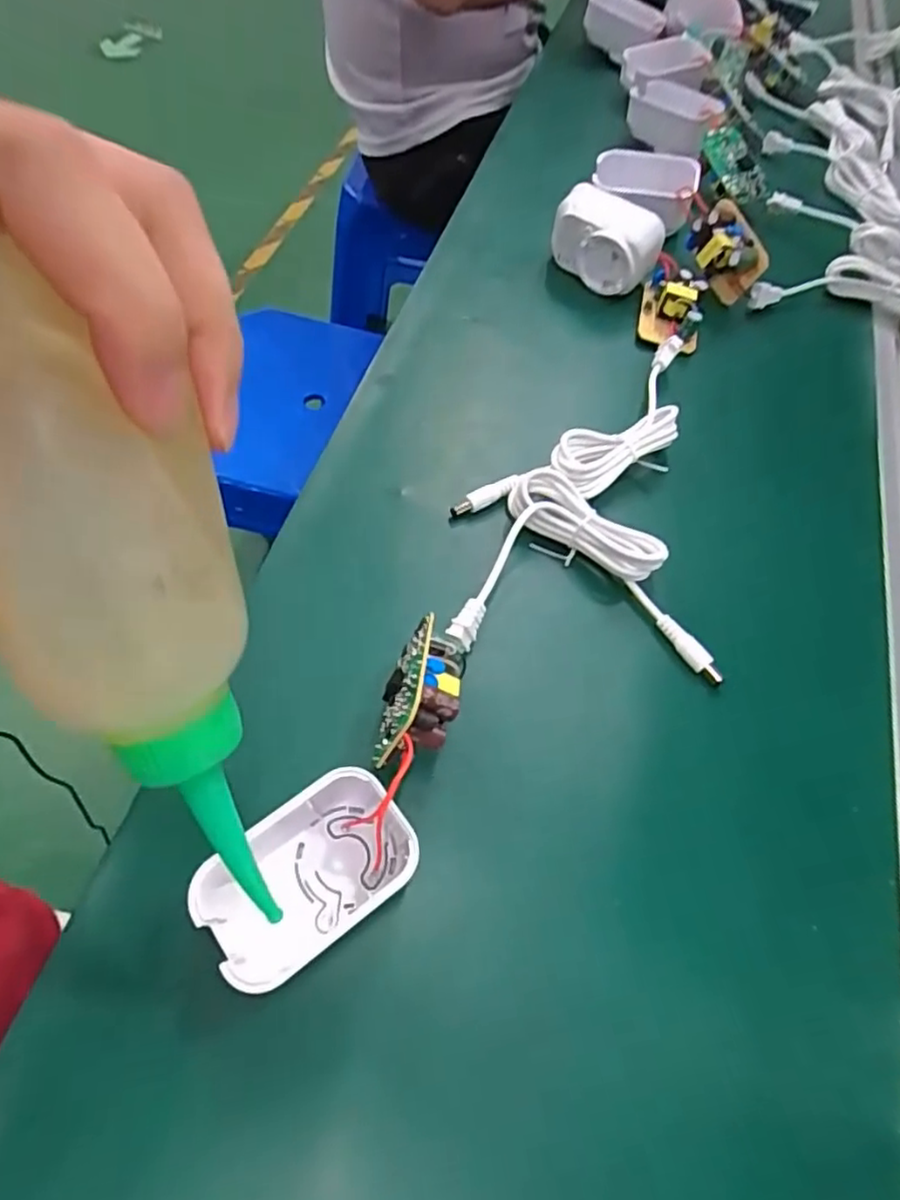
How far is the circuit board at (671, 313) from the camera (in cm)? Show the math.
Edges: (682, 282), (683, 354)
Real span: about 4.6 cm
Span in pixels = sqrt((683 - 682)^2 + (354 - 282)^2) = 72 px
Focal length: about 690 px
Distance from the camera = focal length * real span / span in pixels = 690 * 4.6 / 72 = 44.1 cm
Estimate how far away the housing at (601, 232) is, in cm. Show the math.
Edges: (554, 218), (655, 265)
Real span: about 7.2 cm
Span in pixels = sqrt((655 - 554)^2 + (265 - 218)^2) = 111 px
Distance from the camera = focal length * real span / span in pixels = 690 * 7.2 / 111 = 44.8 cm
